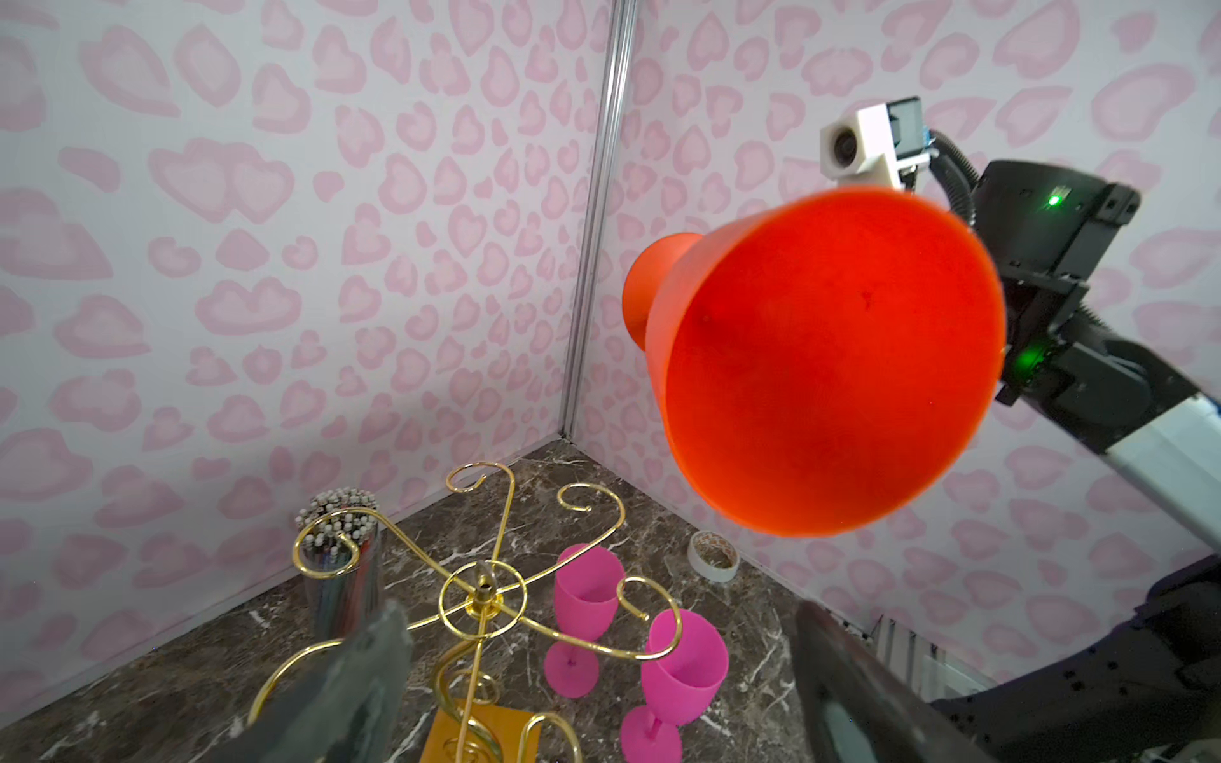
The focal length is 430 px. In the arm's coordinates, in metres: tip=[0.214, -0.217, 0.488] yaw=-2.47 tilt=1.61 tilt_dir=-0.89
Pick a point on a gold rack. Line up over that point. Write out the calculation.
Gold rack: at (485, 605)
Where the gripper would land: below the picture
Gap right in the picture ~ -0.045 m
Gap up in the picture ~ 0.135 m
Picture right, in the arm's axes = (cos(yaw), sin(yaw)) = (cos(-2.47), sin(-2.47)) = (-0.783, -0.622)
Picture up, in the arm's axes = (-sin(yaw), cos(yaw)) = (0.622, -0.783)
Move = gap right * picture right + gap up * picture up = -0.045 * (-0.783, -0.622) + 0.135 * (0.622, -0.783) = (0.119, -0.078) m
New position = tip + move = (0.214, -0.217) + (0.119, -0.078) = (0.333, -0.295) m
Length of the move = sqrt(0.119**2 + (-0.078)**2) = 0.142 m
Lined up before moving (within 0.02 m)? 0.142 >= 0.02, so no
